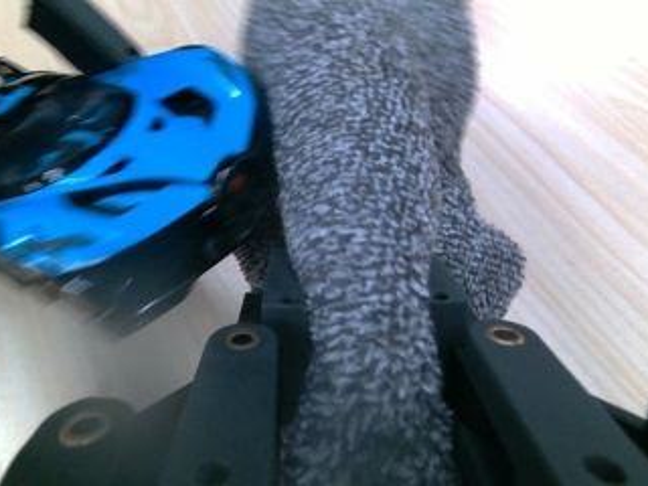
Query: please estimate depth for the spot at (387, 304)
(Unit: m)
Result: 0.073 m
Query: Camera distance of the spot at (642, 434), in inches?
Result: 2.4 in
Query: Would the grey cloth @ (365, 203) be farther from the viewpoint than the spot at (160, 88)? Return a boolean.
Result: false
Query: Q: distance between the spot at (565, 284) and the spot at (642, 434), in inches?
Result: 5.2 in
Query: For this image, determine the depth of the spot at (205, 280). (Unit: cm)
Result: 18.7 cm
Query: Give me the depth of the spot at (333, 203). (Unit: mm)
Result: 82 mm
